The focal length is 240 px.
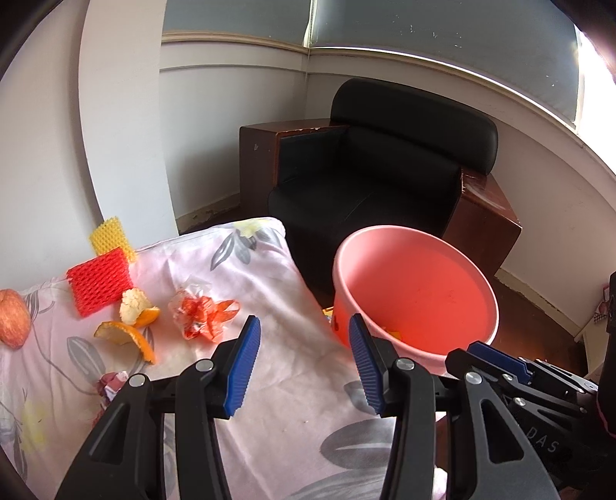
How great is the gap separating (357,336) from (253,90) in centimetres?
131.5

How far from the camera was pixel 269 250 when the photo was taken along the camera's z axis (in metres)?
0.304

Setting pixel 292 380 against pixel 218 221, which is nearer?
pixel 292 380

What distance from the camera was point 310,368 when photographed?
0.199m

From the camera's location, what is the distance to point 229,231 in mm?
311

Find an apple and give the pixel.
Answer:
(14, 317)

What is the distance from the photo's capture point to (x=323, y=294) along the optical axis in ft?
2.632

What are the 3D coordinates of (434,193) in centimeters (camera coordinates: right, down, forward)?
(51.7, -27.4, 83.1)

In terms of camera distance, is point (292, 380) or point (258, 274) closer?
point (292, 380)

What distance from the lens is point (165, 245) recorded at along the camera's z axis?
27.4cm

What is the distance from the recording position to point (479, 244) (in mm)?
452

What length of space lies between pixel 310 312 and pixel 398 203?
2.254 ft

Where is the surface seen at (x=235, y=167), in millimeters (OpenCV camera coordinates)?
(-391, -520, 1200)

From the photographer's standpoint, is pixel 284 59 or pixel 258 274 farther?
pixel 284 59

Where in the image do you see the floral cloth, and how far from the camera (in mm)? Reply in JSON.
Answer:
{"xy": [270, 277], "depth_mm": 274}

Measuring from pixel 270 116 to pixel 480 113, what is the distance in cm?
111.5

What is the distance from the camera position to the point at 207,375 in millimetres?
69

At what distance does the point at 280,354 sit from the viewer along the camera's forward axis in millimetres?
209

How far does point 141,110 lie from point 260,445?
839 mm
